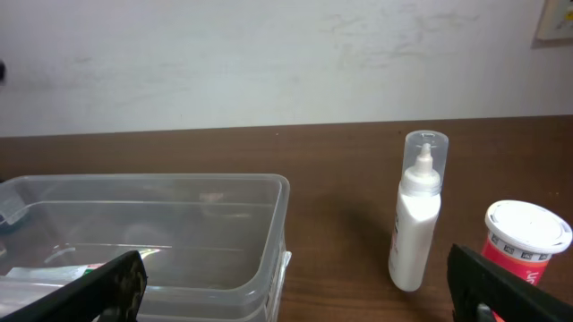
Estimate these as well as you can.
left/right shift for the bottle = right by 10 cm
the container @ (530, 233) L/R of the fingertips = right
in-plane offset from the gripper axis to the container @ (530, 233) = right by 15 cm and down by 4 cm
